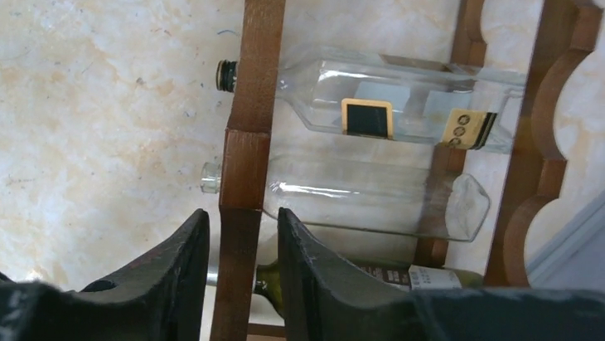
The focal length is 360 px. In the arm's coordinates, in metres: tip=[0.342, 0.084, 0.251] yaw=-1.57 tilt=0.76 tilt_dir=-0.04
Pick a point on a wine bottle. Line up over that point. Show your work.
Wine bottle: at (406, 276)
Where the gripper would land: (244, 216)
Offset right in the image ≈ 0.152 m
Offset up in the image ≈ -0.098 m
Image right, in the arm's axes = (cos(yaw), sin(yaw)) = (cos(-1.57), sin(-1.57)) = (0.001, -1.000)
Image up, in the arm's axes = (-sin(yaw), cos(yaw)) = (1.000, 0.001)
Move = offset right × image right + offset up × image up = 0.152 × (0.001, -1.000) + (-0.098) × (1.000, 0.001) = (-0.098, -0.152) m
Target = tip + move = (0.342, 0.084) + (-0.098, -0.152) = (0.244, -0.068) m
Length of the move = √((-0.098)² + (-0.152)²) = 0.181 m
Lined up before moving (within 0.02 m)? 0.181 ≥ 0.02, so no
